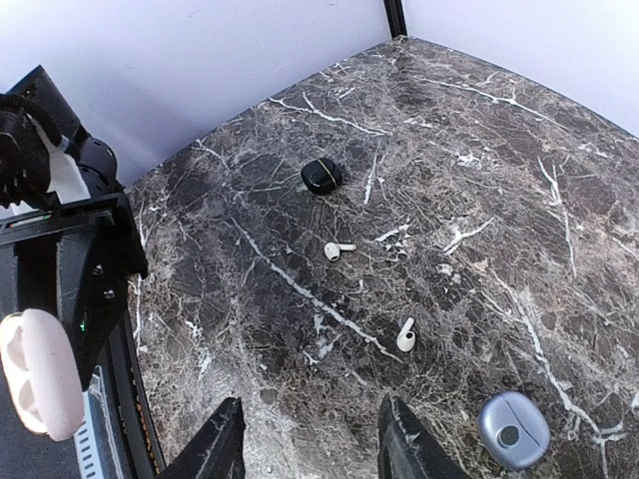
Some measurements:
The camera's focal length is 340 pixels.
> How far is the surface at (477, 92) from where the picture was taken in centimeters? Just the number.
45.9
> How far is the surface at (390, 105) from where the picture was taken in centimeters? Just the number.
49.4
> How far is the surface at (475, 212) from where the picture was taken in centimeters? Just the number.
33.5
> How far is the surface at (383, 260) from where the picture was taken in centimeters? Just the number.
33.4
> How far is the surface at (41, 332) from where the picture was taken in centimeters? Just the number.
9.7
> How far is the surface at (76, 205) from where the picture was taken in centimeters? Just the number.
16.4
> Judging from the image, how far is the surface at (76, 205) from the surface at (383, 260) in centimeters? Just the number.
27.1
